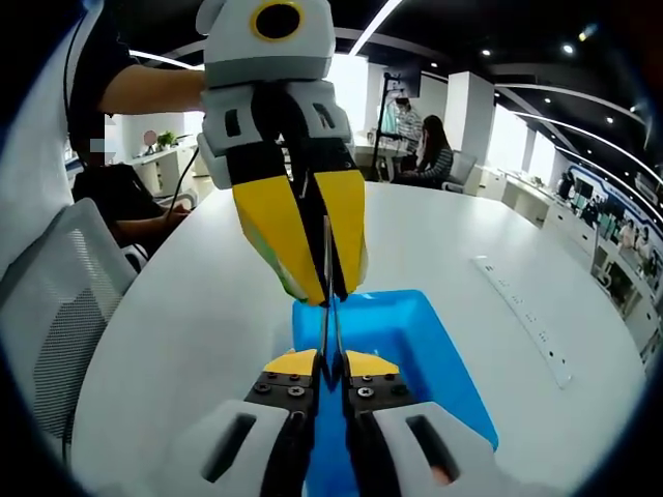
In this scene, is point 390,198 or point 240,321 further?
point 390,198

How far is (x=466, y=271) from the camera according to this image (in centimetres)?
31.5

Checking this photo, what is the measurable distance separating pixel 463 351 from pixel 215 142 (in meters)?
0.273

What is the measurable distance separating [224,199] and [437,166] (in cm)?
182.1

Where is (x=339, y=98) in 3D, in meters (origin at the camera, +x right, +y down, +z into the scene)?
(0.115, -2.789, 3.253)

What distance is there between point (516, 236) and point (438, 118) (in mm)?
1610

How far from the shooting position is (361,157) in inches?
99.68

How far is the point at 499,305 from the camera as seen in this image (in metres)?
0.248

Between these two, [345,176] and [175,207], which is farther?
[175,207]

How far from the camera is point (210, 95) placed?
0.279ft

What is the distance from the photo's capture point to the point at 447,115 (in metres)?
3.196

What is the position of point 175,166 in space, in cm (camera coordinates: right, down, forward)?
(-227.4, -125.6, 238.3)

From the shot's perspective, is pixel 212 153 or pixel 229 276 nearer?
pixel 212 153

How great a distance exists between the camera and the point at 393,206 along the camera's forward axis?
52.4cm

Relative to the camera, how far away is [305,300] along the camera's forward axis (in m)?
0.071

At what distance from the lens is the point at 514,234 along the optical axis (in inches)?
19.05

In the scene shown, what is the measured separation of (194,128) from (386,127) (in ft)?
12.433
